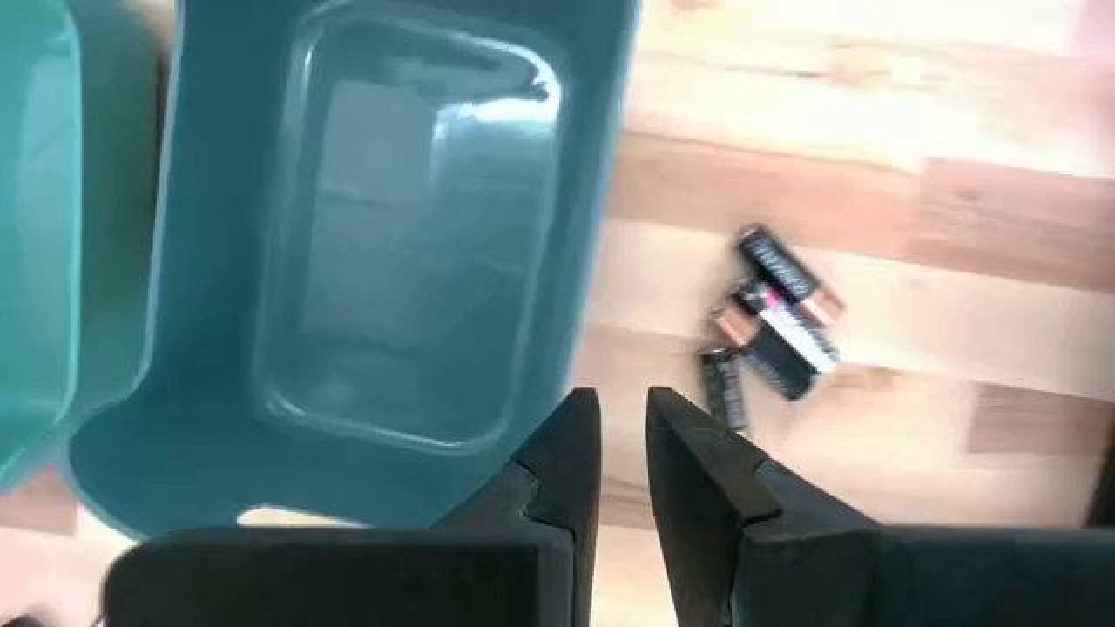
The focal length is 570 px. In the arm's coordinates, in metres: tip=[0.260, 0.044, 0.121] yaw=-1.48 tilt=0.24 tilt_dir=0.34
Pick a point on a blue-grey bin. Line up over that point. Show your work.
Blue-grey bin: pixel (418, 262)
Spot straight below the gripper: (605, 325)
Gap right in the image ≈ -0.076 m
Gap up in the image ≈ 0.025 m
Image right, in the arm's axes = (cos(yaw), sin(yaw)) = (cos(-1.48), sin(-1.48)) = (0.091, -0.996)
Image up, in the arm's axes = (-sin(yaw), cos(yaw)) = (0.996, 0.091)
Move = gap right × image right + gap up × image up = -0.076 × (0.091, -0.996) + 0.025 × (0.996, 0.091) = (0.018, 0.078) m
Goal = tip + move = (0.260, 0.044) + (0.018, 0.078) = (0.278, 0.122) m
Distance to move = √(0.018² + 0.078²) = 0.080 m
Lined up before the move (within 0.02 m)? 0.080 ≥ 0.02, so no
